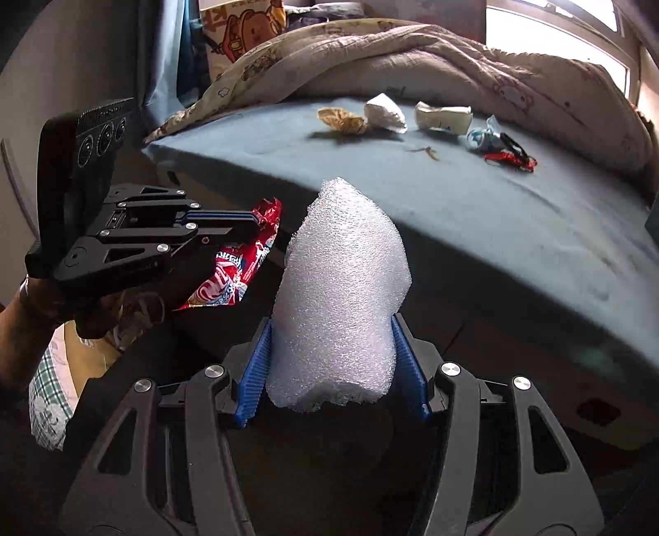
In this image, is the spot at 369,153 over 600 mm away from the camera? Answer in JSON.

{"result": false}

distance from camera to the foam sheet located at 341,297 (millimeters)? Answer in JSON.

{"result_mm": 95}

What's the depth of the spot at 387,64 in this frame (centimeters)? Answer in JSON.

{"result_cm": 45.1}

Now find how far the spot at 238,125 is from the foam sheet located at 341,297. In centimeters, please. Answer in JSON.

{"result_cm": 44.4}

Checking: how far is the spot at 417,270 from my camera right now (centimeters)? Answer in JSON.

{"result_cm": 17.1}

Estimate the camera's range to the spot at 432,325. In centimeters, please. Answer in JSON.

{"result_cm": 24.4}

